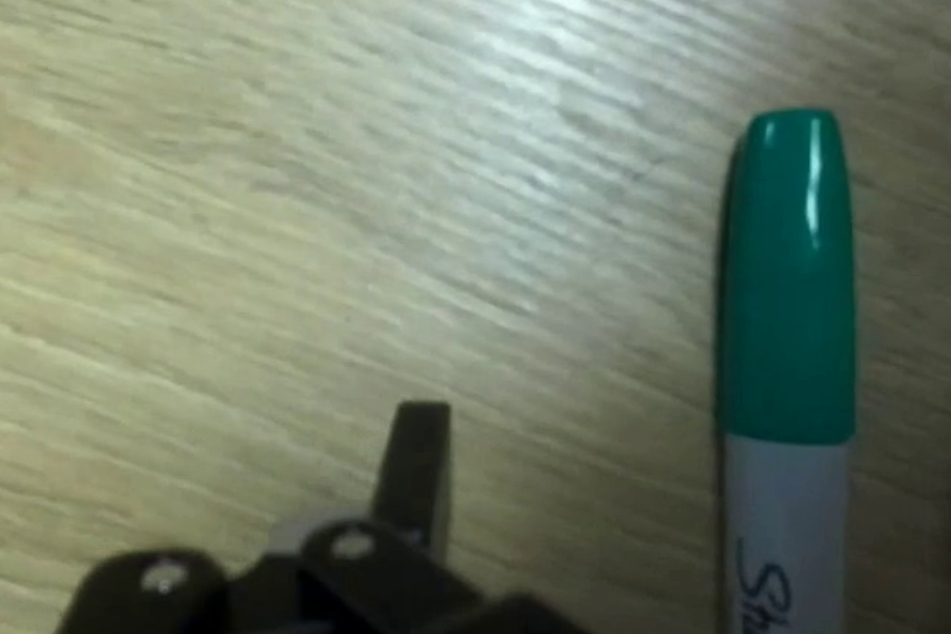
Prompt: Give me a length estimate for the glossy green cap. No need to be exact.
Response: 0.05 metres

Prompt: Hey, how wide's the glossy green cap? No need to be exact.
Response: 0.02 metres

